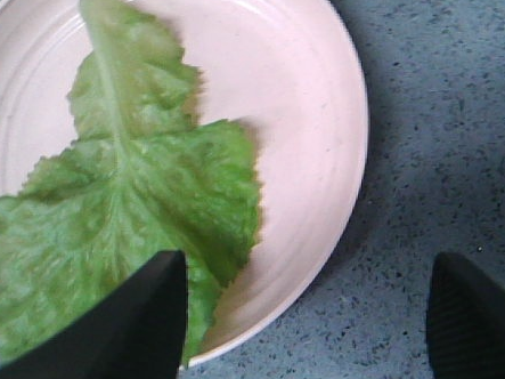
| claw tip to the plate at pixel [268, 41] distance | 16.9 cm |
| jaw tip to the lettuce leaf at pixel [146, 182] distance | 14.4 cm |
